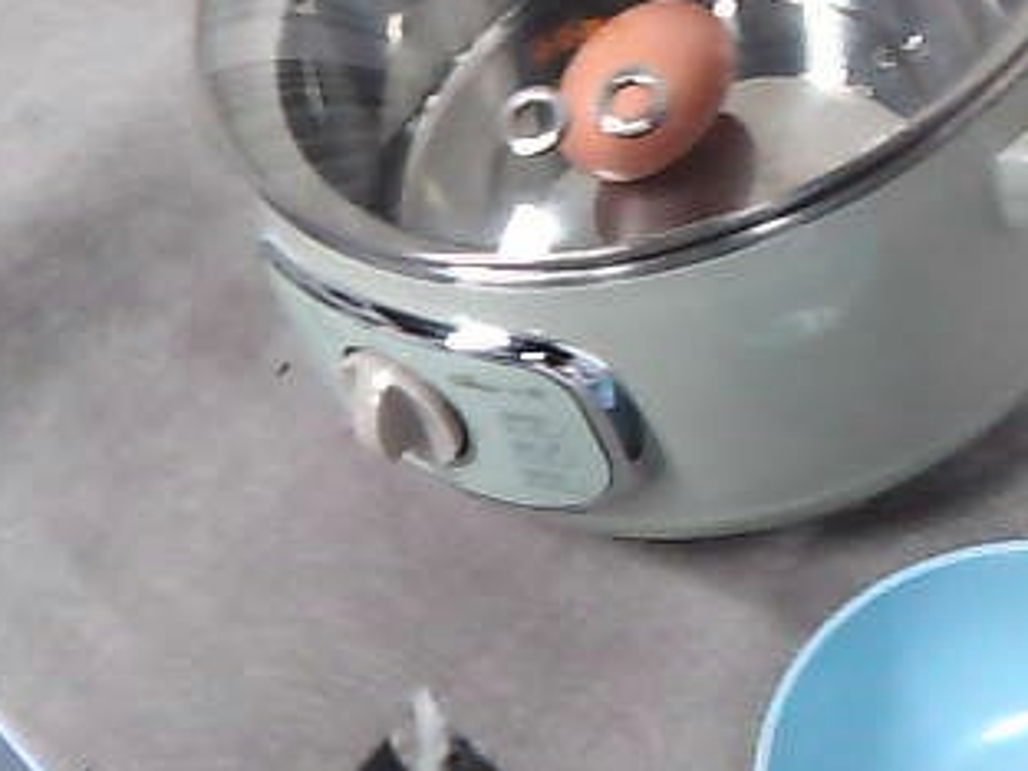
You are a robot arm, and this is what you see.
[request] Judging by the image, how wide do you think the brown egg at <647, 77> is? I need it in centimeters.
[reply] 4.2 cm
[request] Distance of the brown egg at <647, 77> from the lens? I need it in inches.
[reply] 16.2 in
